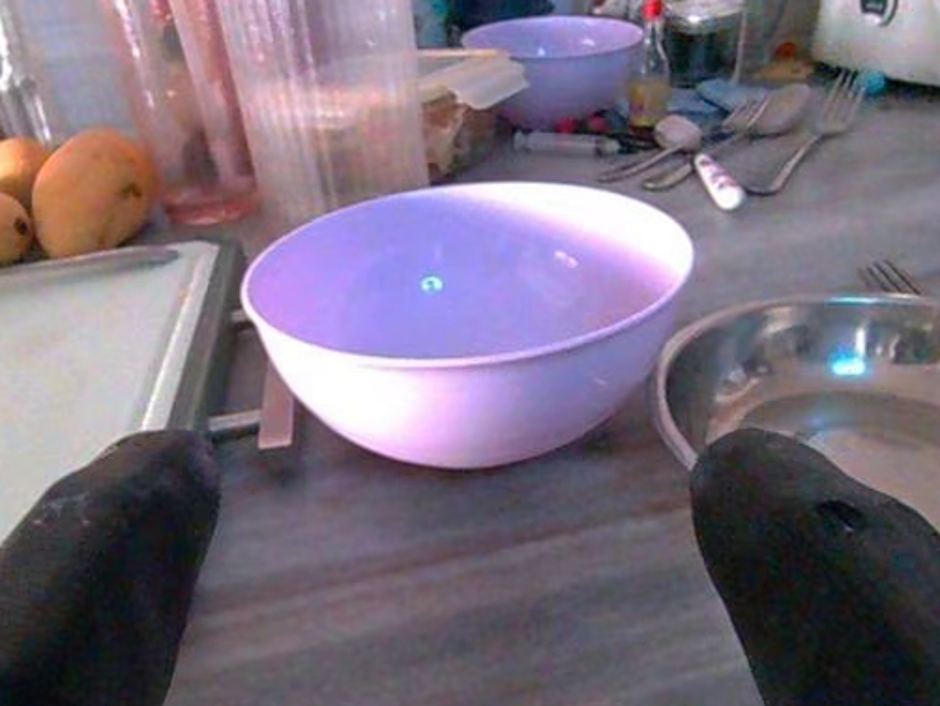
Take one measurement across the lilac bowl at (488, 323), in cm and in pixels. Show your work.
True size ≈ 11.1 cm
Edge pixels: (266, 352), (677, 300)
Apparent size = sqrt((677 - 266)^2 + (352 - 300)^2) = 414 px
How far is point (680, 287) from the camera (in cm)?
20.0
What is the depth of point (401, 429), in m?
0.204
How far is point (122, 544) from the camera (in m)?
0.070
